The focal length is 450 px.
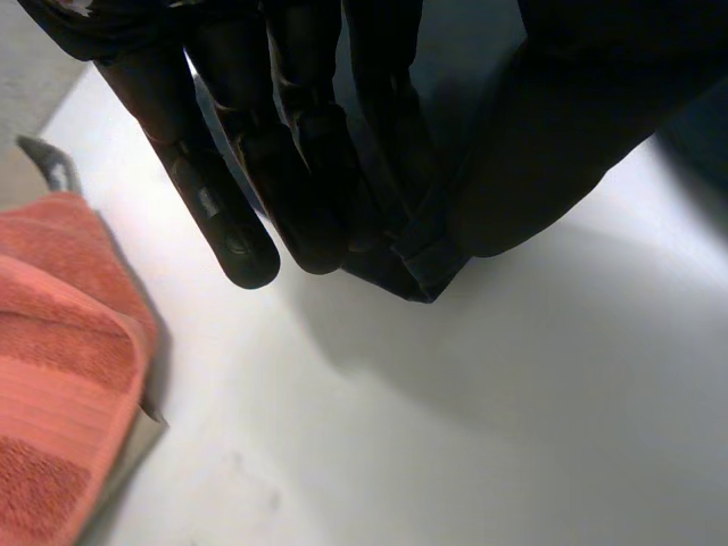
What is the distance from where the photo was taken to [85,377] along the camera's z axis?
201 mm

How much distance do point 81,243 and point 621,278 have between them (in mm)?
260

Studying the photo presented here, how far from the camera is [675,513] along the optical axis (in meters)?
0.103

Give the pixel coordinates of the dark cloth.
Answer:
[415,267]

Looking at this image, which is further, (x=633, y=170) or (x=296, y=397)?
(x=296, y=397)

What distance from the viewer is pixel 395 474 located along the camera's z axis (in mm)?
135

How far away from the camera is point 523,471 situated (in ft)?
0.392

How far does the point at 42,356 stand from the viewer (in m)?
0.209

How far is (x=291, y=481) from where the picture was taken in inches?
5.98

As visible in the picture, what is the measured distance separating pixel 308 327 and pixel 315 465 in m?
0.051

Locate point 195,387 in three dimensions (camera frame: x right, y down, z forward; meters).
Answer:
(-0.074, 0.048, 0.194)

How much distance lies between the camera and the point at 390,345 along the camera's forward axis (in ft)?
0.505

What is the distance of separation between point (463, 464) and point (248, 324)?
10.8cm

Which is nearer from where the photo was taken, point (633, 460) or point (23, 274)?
point (633, 460)

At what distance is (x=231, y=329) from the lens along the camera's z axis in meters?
0.198

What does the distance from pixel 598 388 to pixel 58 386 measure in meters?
0.218

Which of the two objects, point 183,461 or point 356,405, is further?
point 183,461

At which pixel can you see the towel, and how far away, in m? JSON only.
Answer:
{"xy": [57, 364], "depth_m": 0.206}

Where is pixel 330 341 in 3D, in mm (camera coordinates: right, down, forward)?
(-13, 24, 166)
